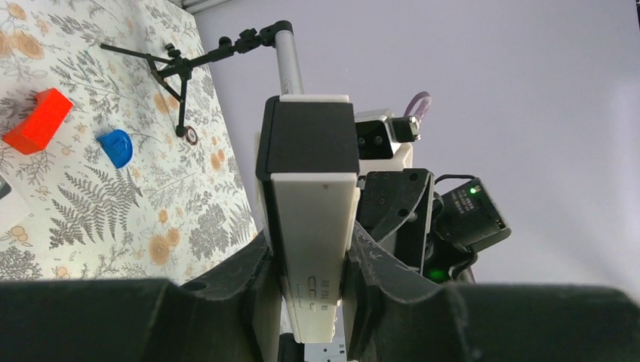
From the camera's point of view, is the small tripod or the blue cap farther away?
the small tripod
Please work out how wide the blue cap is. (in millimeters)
38 mm
